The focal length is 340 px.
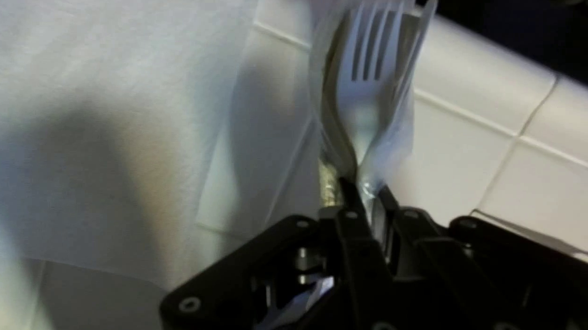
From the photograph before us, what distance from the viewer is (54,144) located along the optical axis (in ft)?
0.791

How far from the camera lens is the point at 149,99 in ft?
0.782

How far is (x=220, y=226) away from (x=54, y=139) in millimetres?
130

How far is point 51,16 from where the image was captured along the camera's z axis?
0.216 m

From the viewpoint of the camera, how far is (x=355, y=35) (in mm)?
146

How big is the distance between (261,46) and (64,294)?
0.816ft

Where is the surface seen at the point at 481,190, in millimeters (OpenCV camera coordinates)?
(149, 20, 274)

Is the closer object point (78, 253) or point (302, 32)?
point (302, 32)

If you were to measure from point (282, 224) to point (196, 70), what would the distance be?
0.154 meters

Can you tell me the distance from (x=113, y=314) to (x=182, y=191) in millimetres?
124

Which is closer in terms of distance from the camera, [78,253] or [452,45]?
[452,45]

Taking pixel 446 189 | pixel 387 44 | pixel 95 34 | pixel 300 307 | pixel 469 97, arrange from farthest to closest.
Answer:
pixel 446 189, pixel 469 97, pixel 95 34, pixel 387 44, pixel 300 307

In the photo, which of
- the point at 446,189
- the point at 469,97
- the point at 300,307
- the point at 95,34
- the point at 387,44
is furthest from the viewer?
the point at 446,189

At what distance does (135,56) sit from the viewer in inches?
9.04

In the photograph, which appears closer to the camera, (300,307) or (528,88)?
(300,307)

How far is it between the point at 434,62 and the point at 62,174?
0.275 m

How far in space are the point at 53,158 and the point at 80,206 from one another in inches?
1.52

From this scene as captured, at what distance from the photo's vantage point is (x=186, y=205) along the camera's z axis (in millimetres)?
261

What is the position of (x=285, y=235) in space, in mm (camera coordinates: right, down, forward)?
(-3, 23, 115)

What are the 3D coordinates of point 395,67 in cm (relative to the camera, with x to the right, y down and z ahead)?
(4.5, -4.3, 15.1)

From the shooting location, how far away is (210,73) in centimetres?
23.5

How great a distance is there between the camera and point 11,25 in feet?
0.705

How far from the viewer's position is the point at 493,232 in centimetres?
11.6
